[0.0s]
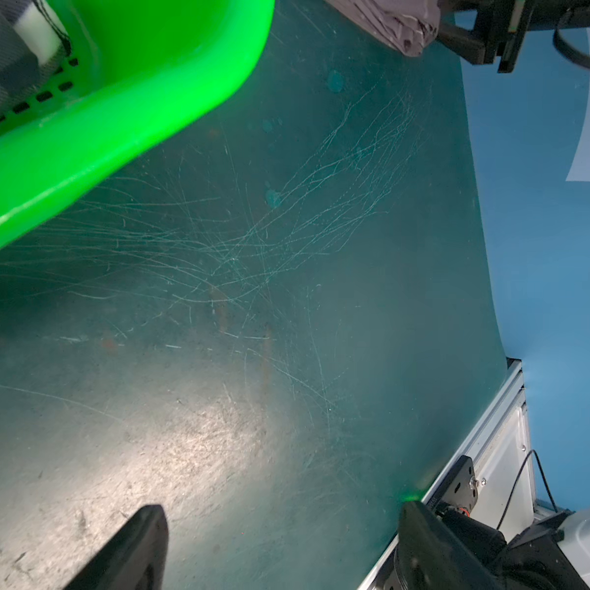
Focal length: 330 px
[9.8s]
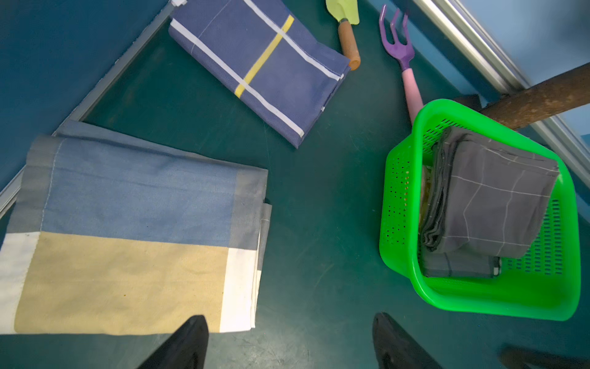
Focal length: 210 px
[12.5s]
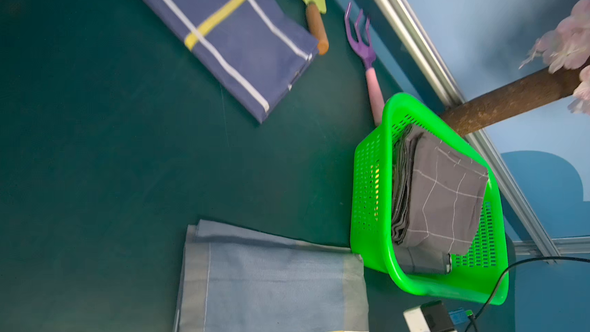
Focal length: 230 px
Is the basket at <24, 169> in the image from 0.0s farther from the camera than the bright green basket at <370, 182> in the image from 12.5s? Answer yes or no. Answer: no
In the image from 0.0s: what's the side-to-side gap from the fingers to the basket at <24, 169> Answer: 6.3 centimetres left
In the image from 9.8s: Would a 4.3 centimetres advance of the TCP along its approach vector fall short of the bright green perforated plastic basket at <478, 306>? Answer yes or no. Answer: yes
